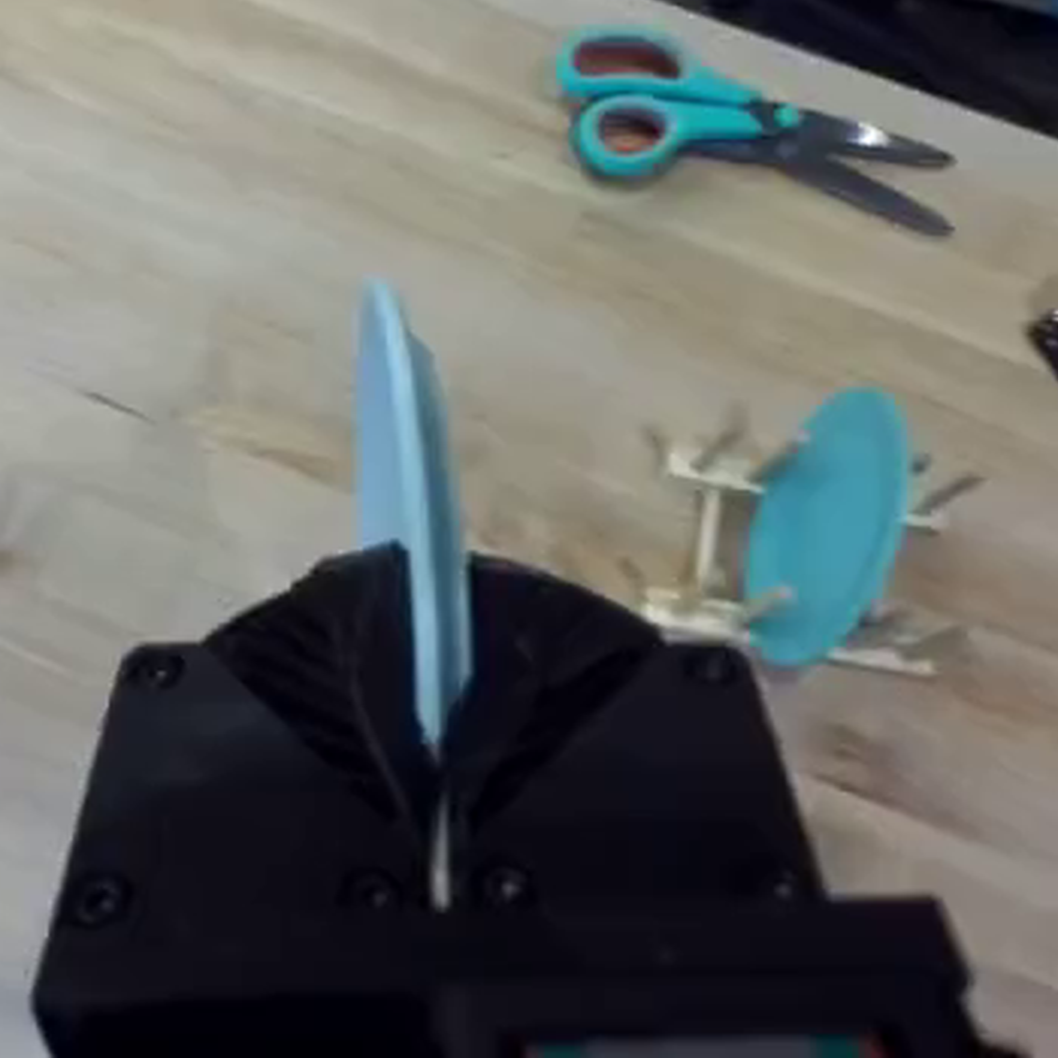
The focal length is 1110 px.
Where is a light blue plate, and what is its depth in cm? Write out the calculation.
Pixel: (823, 542)
Edges: (782, 667), (873, 392)
Size in pixels = √((873 − 782)² + (667 − 392)²) = 290 px
Real size ≈ 11.2 cm
Distance = focal length × real size / size in pixels = 1110 × 11.2 / 290 = 42.9 cm
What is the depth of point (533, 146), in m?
0.559
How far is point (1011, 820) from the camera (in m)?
0.475
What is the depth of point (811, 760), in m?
0.478
